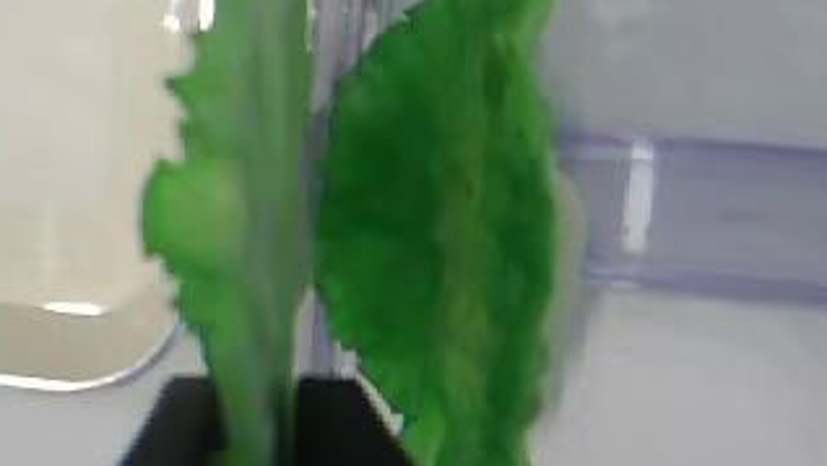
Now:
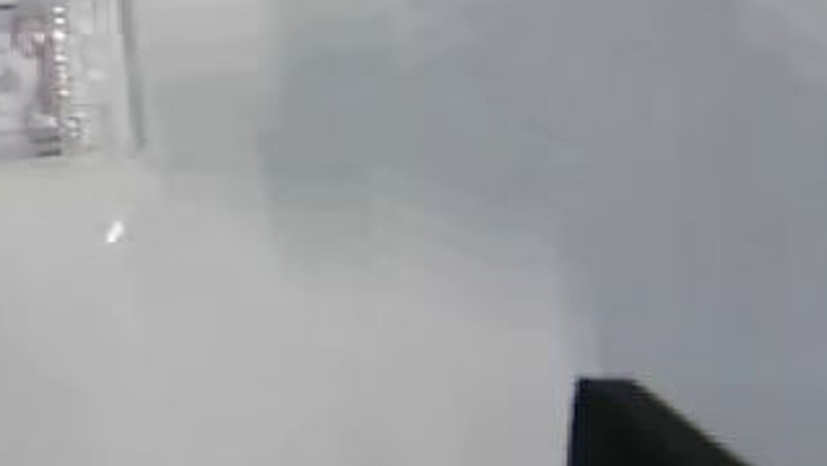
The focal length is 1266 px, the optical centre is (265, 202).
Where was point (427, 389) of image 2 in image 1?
out of view
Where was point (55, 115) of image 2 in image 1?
out of view
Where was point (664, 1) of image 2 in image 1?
out of view
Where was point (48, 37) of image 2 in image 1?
out of view
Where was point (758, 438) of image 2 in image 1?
out of view
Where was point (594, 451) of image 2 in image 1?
on the gripper
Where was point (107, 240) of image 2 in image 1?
out of view
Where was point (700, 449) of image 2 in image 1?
on the gripper
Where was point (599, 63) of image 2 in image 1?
out of view
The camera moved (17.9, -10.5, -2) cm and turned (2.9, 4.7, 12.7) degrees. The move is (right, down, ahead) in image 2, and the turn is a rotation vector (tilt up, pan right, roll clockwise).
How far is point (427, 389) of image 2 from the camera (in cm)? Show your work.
Match in image 1: out of view, so can't triangulate
Estimated depth ≈ 29.4 cm
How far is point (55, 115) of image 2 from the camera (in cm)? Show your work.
Match in image 1: out of view, so can't triangulate
Estimated depth ≈ 27.9 cm
